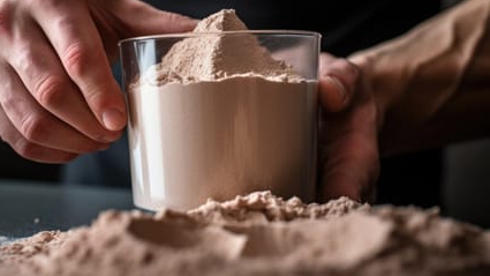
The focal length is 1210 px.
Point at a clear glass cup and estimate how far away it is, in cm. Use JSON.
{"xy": [220, 125], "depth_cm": 61.6}
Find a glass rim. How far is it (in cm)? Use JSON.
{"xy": [228, 31], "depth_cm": 62.0}
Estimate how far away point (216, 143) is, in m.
0.618
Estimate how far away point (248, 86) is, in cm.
61.8
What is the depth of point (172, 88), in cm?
62.1
